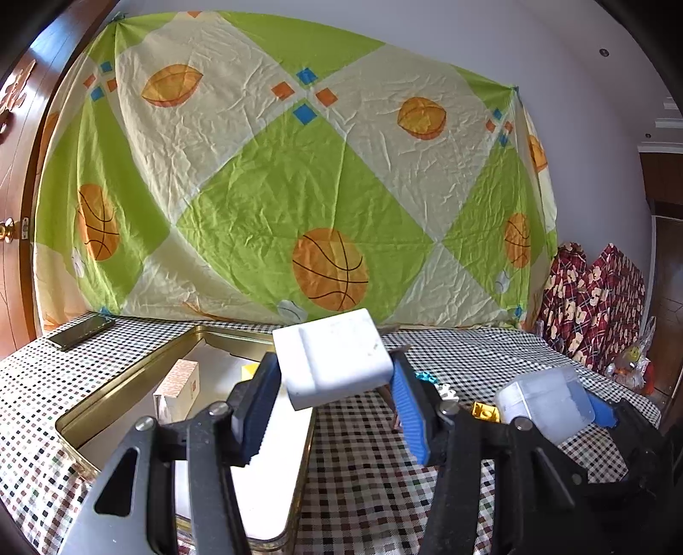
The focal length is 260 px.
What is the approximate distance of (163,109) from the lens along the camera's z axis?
0.342m

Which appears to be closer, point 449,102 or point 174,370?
point 174,370

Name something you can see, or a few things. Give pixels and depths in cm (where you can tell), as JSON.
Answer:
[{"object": "dark phone", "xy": [81, 331]}, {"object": "small cream box", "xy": [177, 388], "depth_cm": 20.1}, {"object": "white charger block", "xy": [333, 358], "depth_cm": 10.9}, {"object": "checkered cloth", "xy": [362, 469], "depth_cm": 19.1}, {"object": "yellow brick", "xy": [484, 412], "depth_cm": 22.1}, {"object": "yellow cube", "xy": [249, 370]}]

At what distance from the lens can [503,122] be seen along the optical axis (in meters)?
0.531

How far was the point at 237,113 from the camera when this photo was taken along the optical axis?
0.390m

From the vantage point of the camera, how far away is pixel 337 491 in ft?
0.546

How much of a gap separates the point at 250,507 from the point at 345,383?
0.450 ft

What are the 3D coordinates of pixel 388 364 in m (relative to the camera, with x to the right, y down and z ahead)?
(0.023, 0.031, 0.107)

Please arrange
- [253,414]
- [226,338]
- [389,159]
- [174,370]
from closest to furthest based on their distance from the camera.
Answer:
[253,414]
[174,370]
[226,338]
[389,159]

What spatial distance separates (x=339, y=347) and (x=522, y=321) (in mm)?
780

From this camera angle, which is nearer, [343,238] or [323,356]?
[323,356]

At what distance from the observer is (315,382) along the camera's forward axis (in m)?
0.101

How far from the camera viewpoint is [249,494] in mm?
145

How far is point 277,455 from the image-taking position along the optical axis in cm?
19.4

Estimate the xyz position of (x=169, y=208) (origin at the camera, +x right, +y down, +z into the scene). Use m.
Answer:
(-0.315, -0.159, 0.410)

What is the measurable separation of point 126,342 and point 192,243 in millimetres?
223

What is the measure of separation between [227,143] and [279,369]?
0.459 metres

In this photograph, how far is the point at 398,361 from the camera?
0.107 meters
